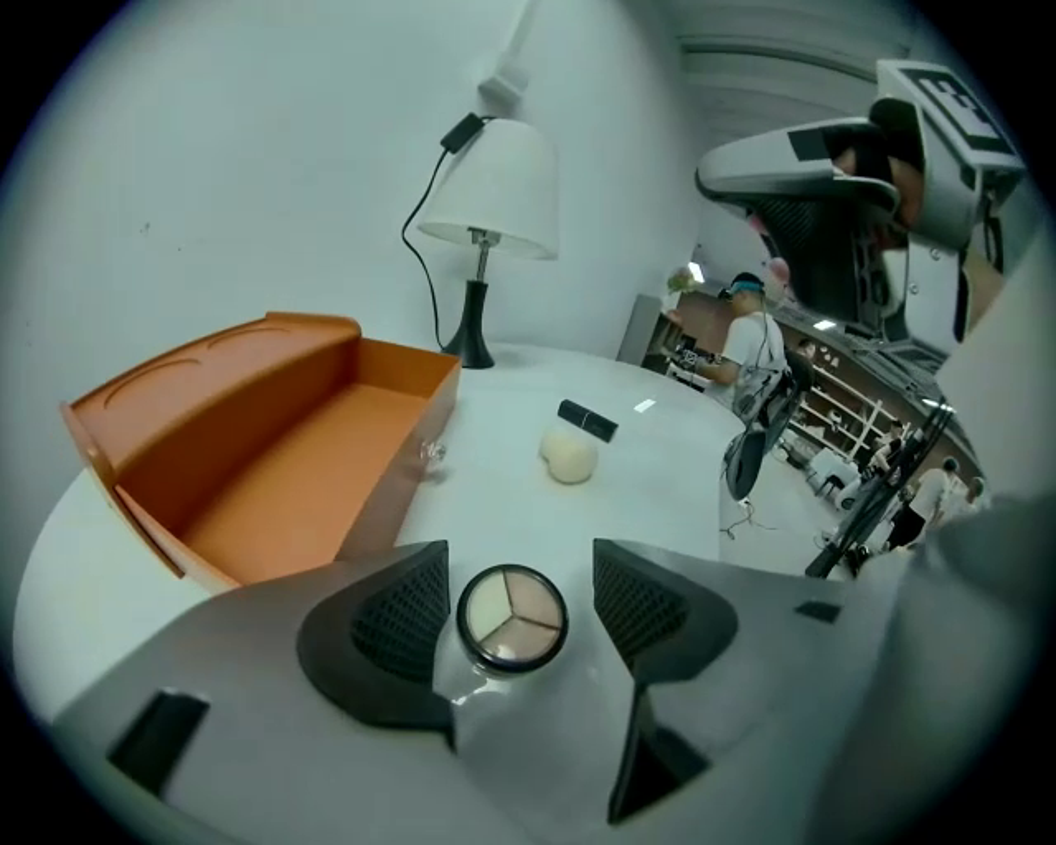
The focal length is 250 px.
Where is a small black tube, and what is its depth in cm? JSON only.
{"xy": [589, 421], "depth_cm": 28.7}
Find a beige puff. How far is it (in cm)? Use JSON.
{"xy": [570, 457], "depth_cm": 19.3}
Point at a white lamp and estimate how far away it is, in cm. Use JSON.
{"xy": [487, 200], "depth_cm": 23.6}
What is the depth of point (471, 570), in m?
0.12
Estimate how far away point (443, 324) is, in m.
0.49
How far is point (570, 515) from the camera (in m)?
0.17
